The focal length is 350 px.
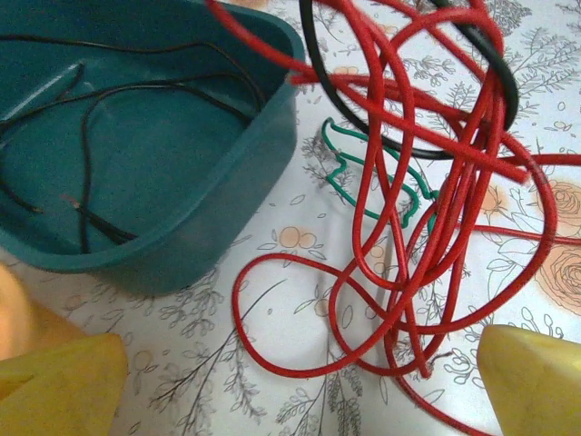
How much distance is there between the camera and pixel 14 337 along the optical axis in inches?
4.30

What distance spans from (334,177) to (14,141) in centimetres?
23.5

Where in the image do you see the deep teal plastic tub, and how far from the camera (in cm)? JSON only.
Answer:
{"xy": [264, 154], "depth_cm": 16.8}

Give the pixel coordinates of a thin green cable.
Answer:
[343, 190]

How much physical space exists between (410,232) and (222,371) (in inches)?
4.50

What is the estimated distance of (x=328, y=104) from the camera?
24.0 centimetres

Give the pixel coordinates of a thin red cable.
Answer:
[399,182]

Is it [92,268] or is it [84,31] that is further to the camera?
[84,31]

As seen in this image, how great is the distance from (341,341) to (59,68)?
301 millimetres

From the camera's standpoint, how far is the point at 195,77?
0.850 feet

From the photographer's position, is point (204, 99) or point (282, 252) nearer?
point (282, 252)

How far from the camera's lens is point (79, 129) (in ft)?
0.836

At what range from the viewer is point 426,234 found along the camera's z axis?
0.182 meters

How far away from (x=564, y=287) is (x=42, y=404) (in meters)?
0.196

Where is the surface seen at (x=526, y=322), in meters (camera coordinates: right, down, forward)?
(0.103, 0.046, 0.155)

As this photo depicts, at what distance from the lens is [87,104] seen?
0.269m

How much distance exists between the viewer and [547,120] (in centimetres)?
21.1

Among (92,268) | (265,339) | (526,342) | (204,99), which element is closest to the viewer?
(526,342)

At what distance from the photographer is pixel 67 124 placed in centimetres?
25.9

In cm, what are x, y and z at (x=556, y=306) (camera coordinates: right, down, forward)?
(11.8, 3.9, 15.7)
